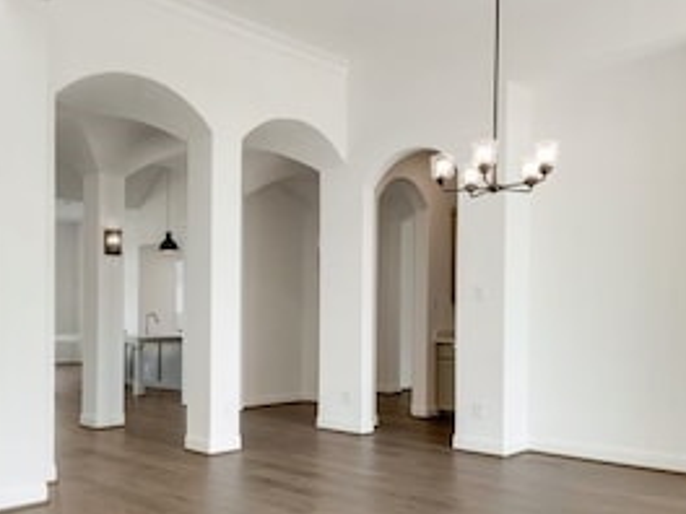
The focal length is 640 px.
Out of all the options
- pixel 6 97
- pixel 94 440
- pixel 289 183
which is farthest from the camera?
pixel 289 183

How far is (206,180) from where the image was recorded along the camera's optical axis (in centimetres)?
558

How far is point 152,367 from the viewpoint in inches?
381

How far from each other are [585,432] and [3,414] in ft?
15.7

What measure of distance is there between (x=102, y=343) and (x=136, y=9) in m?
3.39

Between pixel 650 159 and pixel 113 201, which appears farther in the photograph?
pixel 113 201

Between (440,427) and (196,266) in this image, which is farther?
(440,427)

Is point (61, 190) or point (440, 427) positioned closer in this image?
point (440, 427)

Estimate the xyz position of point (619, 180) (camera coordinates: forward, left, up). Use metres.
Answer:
(6.06, -2.12, 0.57)

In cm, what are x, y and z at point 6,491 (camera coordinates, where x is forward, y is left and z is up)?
(323, 192, -135)

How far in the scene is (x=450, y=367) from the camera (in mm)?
8477

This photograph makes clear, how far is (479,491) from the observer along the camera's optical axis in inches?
178

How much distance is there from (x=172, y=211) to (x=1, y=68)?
7.34 m

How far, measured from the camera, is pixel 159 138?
710 centimetres

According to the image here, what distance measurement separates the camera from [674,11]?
5518mm

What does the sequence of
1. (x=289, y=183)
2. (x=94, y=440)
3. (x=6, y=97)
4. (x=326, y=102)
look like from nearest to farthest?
(x=6, y=97) < (x=94, y=440) < (x=326, y=102) < (x=289, y=183)

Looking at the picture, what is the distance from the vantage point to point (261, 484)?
4291mm

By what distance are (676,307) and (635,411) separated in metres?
0.88

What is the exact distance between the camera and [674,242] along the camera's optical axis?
5797 mm

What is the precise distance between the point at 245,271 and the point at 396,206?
251 centimetres

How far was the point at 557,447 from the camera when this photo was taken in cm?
608

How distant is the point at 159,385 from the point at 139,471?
216 inches

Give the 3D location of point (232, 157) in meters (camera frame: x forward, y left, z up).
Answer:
(5.76, 1.03, 0.87)
